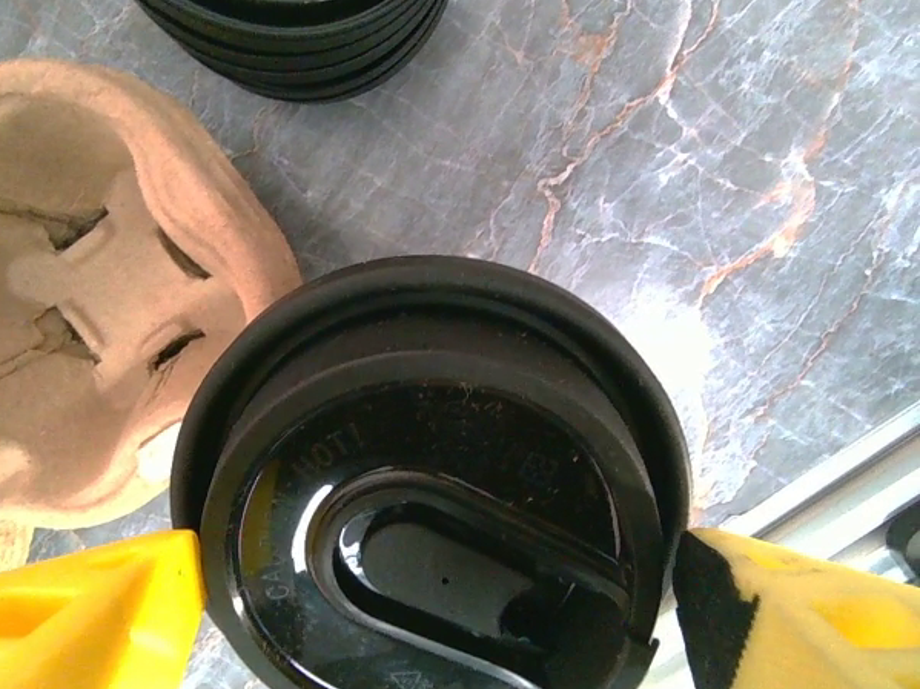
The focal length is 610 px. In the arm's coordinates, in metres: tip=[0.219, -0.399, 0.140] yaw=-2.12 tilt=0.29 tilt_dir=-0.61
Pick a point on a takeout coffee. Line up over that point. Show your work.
Takeout coffee: at (429, 493)
Going straight down, the gripper lands at: (428, 557)
Gap right in the image ≈ 0.001 m
Gap up in the image ≈ 0.012 m
Image right, in the arm's axes = (cos(yaw), sin(yaw)) = (cos(-2.12), sin(-2.12)) = (-0.522, -0.853)
Image up, in the arm's axes = (-sin(yaw), cos(yaw)) = (0.853, -0.522)
Move = gap right × image right + gap up × image up = 0.001 × (-0.522, -0.853) + 0.012 × (0.853, -0.522) = (0.010, -0.007) m
Target = tip + move = (0.219, -0.399) + (0.010, -0.007) = (0.229, -0.406) m
Length of the move = √(0.010² + (-0.007)²) = 0.012 m
Already lined up (within 0.02 m)? 0.012 < 0.02, so yes
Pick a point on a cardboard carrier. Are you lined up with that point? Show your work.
Cardboard carrier: at (77, 276)
Going straight down, the gripper lands at: (428, 557)
Gap right in the image ≈ -0.108 m
Gap up in the image ≈ 0.041 m
Image right, in the arm's axes = (cos(yaw), sin(yaw)) = (cos(-2.12), sin(-2.12)) = (-0.522, -0.853)
Image up, in the arm's axes = (-sin(yaw), cos(yaw)) = (0.853, -0.522)
Move = gap right × image right + gap up × image up = -0.108 × (-0.522, -0.853) + 0.041 × (0.853, -0.522) = (0.091, 0.071) m
Target = tip + move = (0.219, -0.399) + (0.091, 0.071) = (0.310, -0.328) m
Length of the move = √(0.091² + 0.071²) = 0.115 m
Lined up (within 0.02 m)? 0.115 ≥ 0.02, so no
